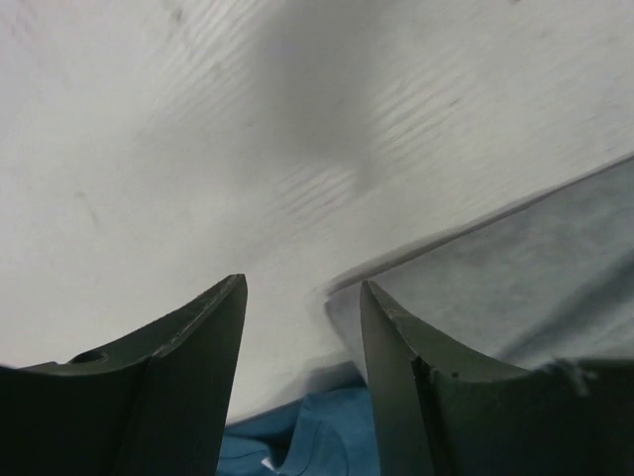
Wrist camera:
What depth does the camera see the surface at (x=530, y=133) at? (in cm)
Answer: About 16.1 centimeters from the camera.
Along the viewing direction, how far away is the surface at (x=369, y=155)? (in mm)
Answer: That's 168 millimeters.
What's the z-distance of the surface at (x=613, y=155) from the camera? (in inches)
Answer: That's 6.5 inches.
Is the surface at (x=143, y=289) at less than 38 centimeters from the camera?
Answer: yes
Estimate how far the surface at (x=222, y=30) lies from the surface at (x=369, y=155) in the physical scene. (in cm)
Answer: Best guess: 7.5 centimeters.
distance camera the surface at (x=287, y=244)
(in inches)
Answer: 7.7 inches or so.
